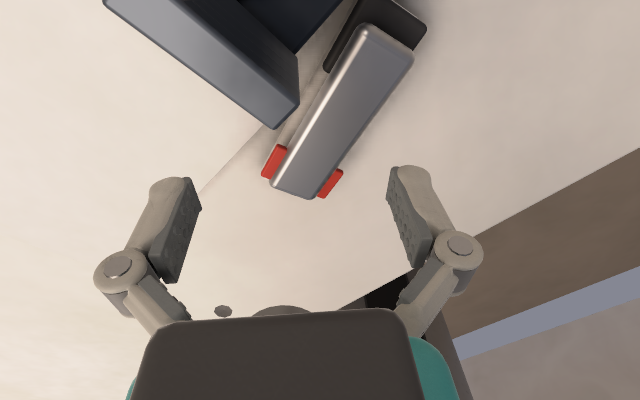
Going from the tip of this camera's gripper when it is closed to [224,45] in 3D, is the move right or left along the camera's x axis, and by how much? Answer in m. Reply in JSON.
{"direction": "left", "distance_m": 0.030}

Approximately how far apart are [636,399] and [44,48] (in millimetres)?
3107

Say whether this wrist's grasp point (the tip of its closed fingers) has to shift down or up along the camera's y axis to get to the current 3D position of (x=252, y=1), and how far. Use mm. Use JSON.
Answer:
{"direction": "up", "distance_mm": 103}

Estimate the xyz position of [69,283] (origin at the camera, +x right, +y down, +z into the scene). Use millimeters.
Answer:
(-333, 111, 429)

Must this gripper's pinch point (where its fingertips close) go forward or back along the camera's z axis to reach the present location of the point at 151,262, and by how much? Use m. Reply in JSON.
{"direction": "back", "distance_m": 0.025}

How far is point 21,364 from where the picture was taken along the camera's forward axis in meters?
0.593

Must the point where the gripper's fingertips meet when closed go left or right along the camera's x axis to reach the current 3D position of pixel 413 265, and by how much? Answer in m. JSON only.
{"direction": "right", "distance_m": 0.039}

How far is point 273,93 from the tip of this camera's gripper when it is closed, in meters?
0.055

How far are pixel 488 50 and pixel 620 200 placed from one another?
1771 mm

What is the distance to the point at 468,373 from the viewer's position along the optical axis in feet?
9.016

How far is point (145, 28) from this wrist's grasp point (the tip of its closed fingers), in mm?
87

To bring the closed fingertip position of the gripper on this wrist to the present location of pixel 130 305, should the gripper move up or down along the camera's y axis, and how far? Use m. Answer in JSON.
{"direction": "down", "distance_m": 0.032}

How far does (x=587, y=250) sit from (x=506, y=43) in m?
2.047

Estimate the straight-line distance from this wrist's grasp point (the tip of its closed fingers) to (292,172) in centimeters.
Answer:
15.1

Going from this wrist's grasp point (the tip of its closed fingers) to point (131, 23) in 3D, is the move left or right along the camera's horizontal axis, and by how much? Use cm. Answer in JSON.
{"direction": "left", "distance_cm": 6.4}

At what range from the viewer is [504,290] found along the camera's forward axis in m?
2.013

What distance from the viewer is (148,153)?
293 mm

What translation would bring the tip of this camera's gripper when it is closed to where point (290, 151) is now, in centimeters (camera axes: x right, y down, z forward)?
(-1.4, -3.3, 13.7)

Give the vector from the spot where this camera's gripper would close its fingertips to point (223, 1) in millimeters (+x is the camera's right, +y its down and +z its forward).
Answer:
(-37, -91, 37)

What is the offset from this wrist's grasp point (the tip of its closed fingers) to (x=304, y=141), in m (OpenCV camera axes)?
(-0.002, -0.040, 0.129)
